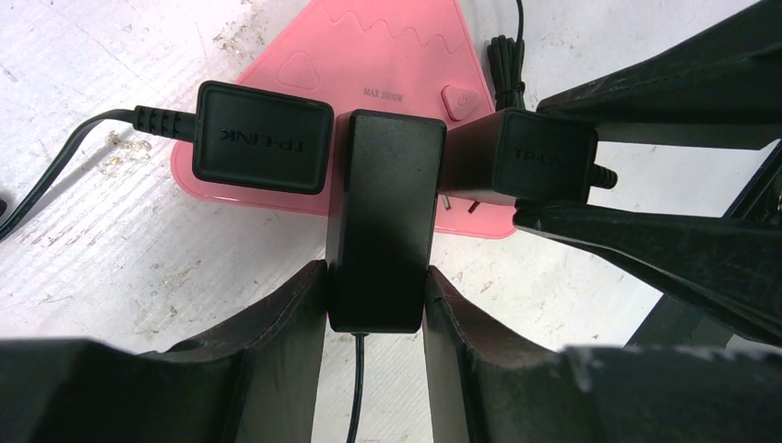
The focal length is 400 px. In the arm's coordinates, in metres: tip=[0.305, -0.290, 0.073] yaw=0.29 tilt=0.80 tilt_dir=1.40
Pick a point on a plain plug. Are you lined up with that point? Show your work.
Plain plug: pixel (385, 185)
Where the gripper would land if lowered straight down: (375, 271)
Error right in the picture: about -0.006 m (measured parallel to the ground, though from here the point appears right of the landing spot)
Error up in the picture: about 0.035 m
Picture right, in the arm's axes = (cos(yaw), sin(yaw)) = (cos(0.29), sin(0.29)) = (0.958, 0.286)
Picture up, in the arm's axes = (-sin(yaw), cos(yaw)) = (-0.286, 0.958)
Move = error right * picture right + error up * picture up = -0.006 * (0.958, 0.286) + 0.035 * (-0.286, 0.958) = (-0.016, 0.032) m
New position = tip + move = (0.305, -0.290) + (-0.016, 0.032) = (0.289, -0.258) m
Length of the move = sqrt((-0.016)^2 + 0.032^2) = 0.036 m
Lined up (within 0.02 m)? 0.036 >= 0.02, so no
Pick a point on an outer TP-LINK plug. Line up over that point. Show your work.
Outer TP-LINK plug: pixel (263, 137)
Where the gripper would land if lowered straight down: (375, 271)
Error right in the picture: about -0.041 m
Error up in the picture: about 0.048 m
Picture right, in the arm's axes = (cos(yaw), sin(yaw)) = (cos(0.29), sin(0.29)) = (0.958, 0.286)
Picture up, in the arm's axes = (-sin(yaw), cos(yaw)) = (-0.286, 0.958)
Move = error right * picture right + error up * picture up = -0.041 * (0.958, 0.286) + 0.048 * (-0.286, 0.958) = (-0.053, 0.034) m
New position = tip + move = (0.305, -0.290) + (-0.053, 0.034) = (0.252, -0.256) m
Length of the move = sqrt((-0.053)^2 + 0.034^2) = 0.063 m
Lined up before the move (within 0.02 m)? 0.063 >= 0.02, so no
